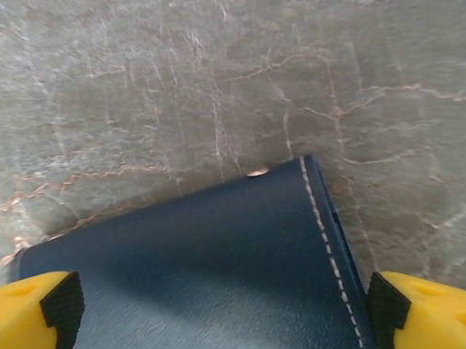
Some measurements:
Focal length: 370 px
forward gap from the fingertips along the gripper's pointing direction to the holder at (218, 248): 11 millimeters.
